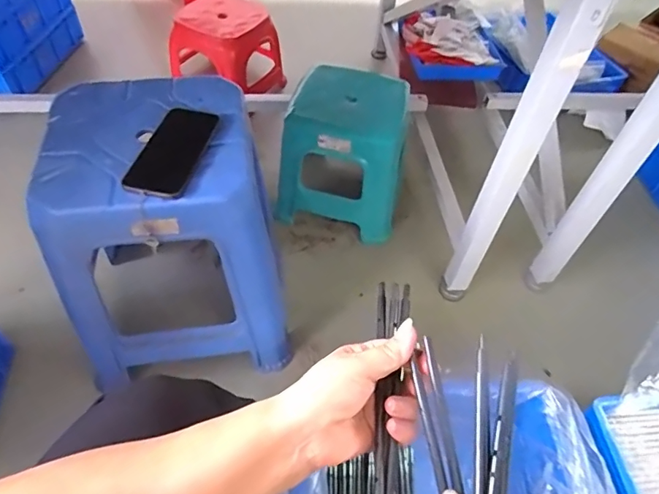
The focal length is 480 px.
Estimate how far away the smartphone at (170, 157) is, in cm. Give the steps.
Edges: (201, 111), (146, 193)
Actual size across the view ≈ 12.9 cm
Apparent size = √((201 − 146)² + (193 − 111)²) = 99 px
Depth = focal length × actual size ÷ apparent size = 480 × 12.9 ÷ 99 = 62.5 cm
